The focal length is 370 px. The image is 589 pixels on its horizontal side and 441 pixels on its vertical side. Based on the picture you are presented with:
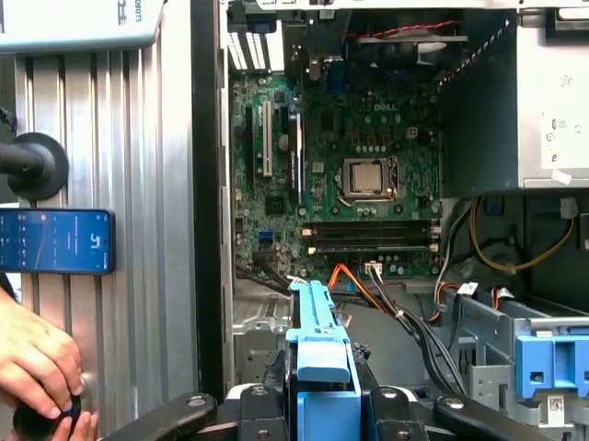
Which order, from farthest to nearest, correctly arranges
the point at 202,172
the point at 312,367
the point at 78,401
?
the point at 78,401
the point at 202,172
the point at 312,367

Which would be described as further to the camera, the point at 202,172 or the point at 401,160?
the point at 401,160

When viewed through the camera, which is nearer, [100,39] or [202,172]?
[202,172]

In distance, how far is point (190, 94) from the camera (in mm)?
274

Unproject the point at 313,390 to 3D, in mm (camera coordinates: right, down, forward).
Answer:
(6, 56, 122)

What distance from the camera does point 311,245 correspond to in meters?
0.415

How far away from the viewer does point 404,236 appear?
1.394 ft

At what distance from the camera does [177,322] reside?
0.448 meters

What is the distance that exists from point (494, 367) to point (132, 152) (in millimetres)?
440

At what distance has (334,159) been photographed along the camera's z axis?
1.409 feet

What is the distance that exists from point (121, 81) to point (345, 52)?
0.277 m

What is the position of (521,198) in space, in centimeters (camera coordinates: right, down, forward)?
(27.6, -3.1, 43.9)

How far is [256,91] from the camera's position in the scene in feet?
1.405

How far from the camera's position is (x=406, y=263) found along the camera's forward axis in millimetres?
431

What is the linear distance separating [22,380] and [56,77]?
353 millimetres

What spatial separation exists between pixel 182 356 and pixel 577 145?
459mm

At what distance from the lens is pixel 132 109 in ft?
1.452

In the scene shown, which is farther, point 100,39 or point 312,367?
point 100,39

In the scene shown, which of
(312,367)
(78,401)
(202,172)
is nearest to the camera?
(312,367)

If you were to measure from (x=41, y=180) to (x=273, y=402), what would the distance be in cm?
46.2

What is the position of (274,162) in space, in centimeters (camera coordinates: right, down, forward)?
(-2.3, -7.3, 42.6)

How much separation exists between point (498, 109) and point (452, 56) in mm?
81

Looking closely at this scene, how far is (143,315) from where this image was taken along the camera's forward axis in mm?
448
